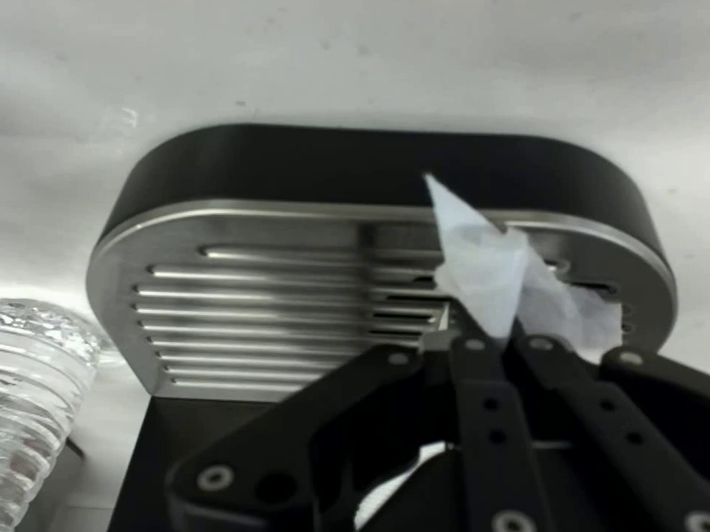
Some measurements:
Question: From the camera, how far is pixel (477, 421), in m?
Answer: 0.092 m

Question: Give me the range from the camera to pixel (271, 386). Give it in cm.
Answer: 23.1 cm

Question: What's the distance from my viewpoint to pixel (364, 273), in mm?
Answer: 171 mm

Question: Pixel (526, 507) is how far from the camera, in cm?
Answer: 7.1 cm

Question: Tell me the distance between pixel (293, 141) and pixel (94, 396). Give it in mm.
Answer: 251 mm

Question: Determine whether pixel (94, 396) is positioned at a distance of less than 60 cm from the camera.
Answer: yep

